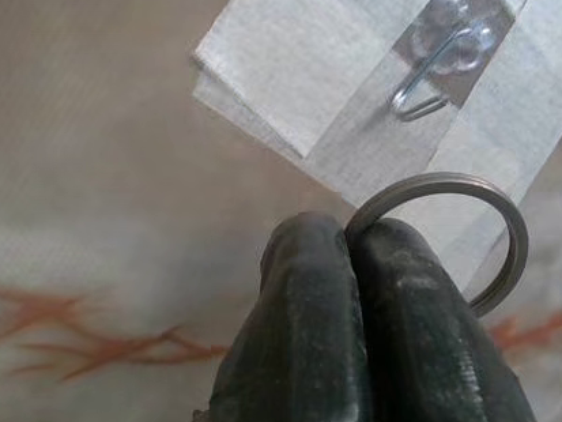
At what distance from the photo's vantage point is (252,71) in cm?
12.3

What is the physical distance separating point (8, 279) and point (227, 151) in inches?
2.21

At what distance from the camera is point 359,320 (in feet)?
0.226

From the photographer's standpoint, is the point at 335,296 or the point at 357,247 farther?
the point at 357,247

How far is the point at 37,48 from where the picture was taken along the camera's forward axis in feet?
0.354

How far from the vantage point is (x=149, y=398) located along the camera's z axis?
144mm

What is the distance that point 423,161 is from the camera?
0.145 m

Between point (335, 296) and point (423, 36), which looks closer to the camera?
point (335, 296)

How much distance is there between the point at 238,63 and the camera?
0.121 meters

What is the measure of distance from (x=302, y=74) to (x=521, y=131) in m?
0.068

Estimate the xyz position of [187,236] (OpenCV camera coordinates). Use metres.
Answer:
(-0.022, 0.006, 0.132)

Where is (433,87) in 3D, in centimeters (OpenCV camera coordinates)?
(3.8, -3.1, 13.8)

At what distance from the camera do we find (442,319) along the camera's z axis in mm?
66

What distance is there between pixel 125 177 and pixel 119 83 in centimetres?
2.1

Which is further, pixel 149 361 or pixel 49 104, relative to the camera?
pixel 149 361

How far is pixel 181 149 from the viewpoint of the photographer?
124mm

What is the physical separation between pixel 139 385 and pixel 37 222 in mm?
50
